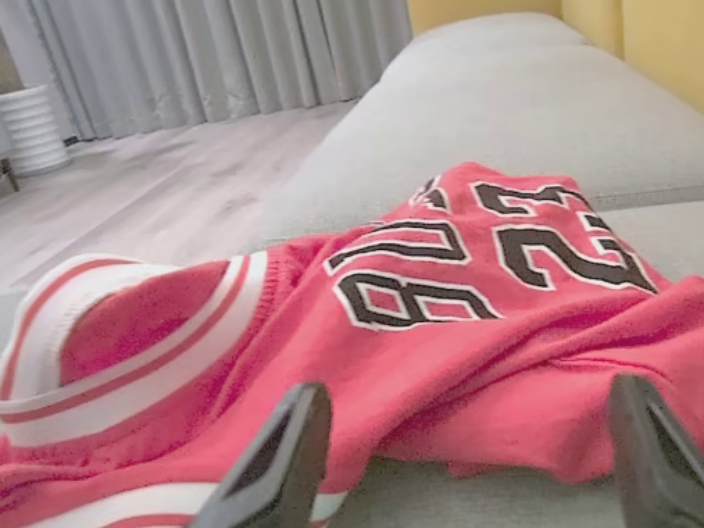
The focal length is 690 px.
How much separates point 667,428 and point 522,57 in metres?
1.35

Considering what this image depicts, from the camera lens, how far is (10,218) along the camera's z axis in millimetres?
2699

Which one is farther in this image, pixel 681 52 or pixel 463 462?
pixel 681 52

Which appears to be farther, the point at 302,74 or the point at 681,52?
the point at 302,74

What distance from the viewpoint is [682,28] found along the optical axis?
1.03 m

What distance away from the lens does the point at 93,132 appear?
13.846 ft

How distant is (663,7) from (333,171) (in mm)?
702

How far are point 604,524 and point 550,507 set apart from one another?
0.061 feet

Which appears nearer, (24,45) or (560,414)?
(560,414)

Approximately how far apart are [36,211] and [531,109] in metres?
2.32

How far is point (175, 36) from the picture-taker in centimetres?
396.0

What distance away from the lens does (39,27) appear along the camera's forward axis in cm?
405.0

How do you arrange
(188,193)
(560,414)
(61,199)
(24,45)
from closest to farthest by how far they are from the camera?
(560,414) → (188,193) → (61,199) → (24,45)

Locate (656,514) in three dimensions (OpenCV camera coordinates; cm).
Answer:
(3.6, 2.9, 7.4)

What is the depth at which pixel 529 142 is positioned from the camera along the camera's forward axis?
747 mm

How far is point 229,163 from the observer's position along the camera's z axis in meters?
2.90

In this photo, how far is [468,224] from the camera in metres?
0.29

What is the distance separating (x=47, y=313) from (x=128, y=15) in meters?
4.08

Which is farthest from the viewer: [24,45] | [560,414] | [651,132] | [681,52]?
[24,45]

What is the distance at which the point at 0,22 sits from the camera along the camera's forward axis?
3.65 metres

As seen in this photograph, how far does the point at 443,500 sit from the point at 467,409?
34mm

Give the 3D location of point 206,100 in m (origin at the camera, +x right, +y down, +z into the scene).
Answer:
(-0.776, -0.879, 4.055)

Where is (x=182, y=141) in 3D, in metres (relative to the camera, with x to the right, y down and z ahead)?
(-0.817, -0.593, 3.651)
